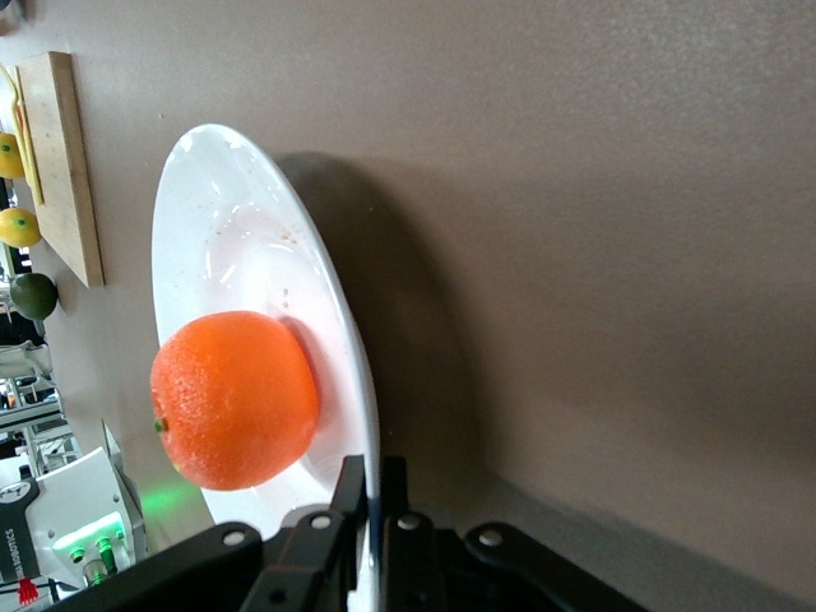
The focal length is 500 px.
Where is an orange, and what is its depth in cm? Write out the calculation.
Position in the image: (233, 389)
Edge pixels: (217, 314), (251, 484)
Apparent span = sqrt((251 - 217)^2 + (484 - 314)^2) = 173 px
True span: about 7.0 cm
Depth = focal length * true span / apparent span = 500 * 7.0 / 173 = 20.2 cm
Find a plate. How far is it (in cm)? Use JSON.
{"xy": [236, 239], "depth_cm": 23.4}
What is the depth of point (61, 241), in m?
0.61
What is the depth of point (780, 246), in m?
0.09
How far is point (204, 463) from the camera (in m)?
0.18
